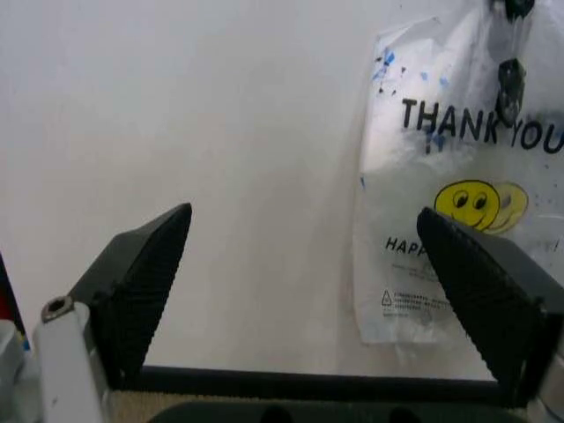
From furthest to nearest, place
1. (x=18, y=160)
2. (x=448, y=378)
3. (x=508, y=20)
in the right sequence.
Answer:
(x=448, y=378)
(x=18, y=160)
(x=508, y=20)

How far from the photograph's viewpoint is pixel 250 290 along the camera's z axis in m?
0.528

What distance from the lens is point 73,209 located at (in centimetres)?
48.9

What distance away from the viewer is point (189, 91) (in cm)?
42.7

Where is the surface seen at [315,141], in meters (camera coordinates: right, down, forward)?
(0.056, -0.084, 0.445)

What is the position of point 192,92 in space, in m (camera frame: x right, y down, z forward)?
(-0.131, -0.136, 0.428)

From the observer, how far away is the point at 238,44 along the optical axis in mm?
407

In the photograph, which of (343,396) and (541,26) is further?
(343,396)

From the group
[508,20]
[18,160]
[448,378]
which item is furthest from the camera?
[448,378]

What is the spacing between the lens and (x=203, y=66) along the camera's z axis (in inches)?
16.40

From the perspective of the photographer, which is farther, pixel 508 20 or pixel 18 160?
pixel 18 160

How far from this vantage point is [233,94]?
0.427 m

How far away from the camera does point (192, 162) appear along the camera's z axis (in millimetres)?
459

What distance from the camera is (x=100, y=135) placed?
0.449 meters

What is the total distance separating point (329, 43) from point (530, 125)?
29.4 cm

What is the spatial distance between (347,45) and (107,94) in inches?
14.19

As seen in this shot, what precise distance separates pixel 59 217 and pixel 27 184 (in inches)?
2.37

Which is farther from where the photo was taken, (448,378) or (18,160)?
(448,378)

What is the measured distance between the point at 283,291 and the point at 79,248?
37.2 centimetres

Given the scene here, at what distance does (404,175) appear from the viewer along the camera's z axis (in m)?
0.398

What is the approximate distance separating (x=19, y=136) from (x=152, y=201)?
0.216 meters

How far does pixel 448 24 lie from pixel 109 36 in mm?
473

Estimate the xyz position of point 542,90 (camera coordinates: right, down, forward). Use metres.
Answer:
(0.357, -0.125, 0.386)
